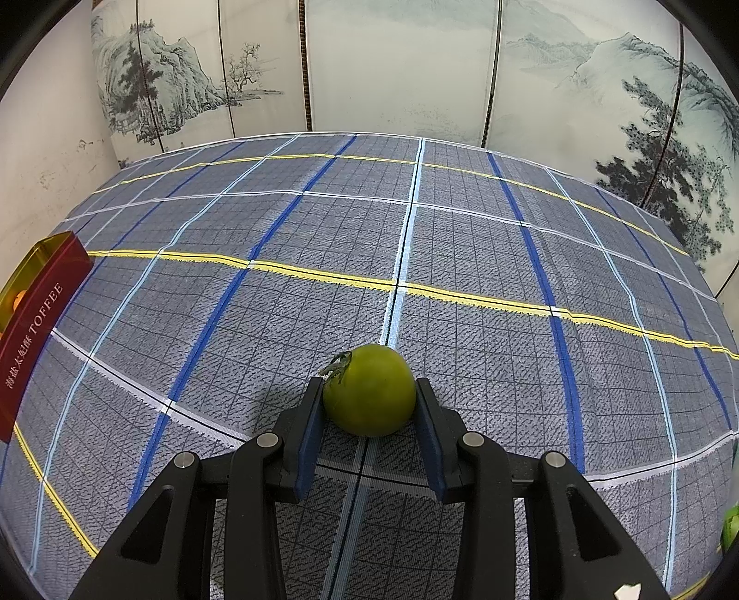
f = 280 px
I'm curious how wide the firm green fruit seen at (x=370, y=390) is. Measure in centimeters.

Close to 3.5 centimeters.

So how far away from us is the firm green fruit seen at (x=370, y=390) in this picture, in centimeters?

It's roughly 9.7 centimeters from the lens.

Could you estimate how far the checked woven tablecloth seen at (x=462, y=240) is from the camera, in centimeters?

Estimated at 20.3 centimeters.

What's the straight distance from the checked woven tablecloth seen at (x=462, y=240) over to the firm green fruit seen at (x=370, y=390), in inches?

Just about 6.0 inches.

